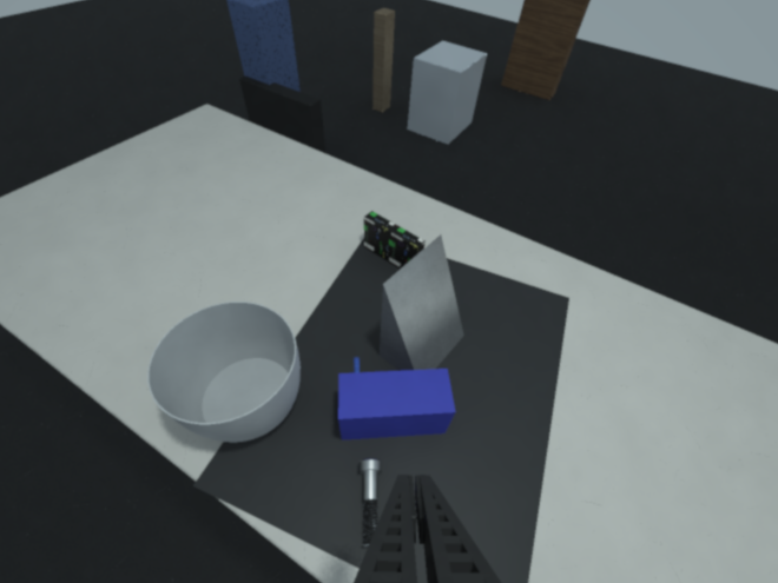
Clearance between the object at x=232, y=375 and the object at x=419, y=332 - 0.099 m
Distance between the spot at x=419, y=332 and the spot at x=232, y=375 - 0.240 m
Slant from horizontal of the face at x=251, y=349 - 71 degrees
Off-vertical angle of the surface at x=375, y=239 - 0 degrees
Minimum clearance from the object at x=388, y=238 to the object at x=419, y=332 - 0.065 m
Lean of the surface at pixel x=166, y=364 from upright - 3 degrees
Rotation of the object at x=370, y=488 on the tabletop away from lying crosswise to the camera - 89 degrees
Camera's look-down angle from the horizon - 50 degrees
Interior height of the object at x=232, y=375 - 0.097 m
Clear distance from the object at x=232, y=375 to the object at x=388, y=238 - 0.222 m
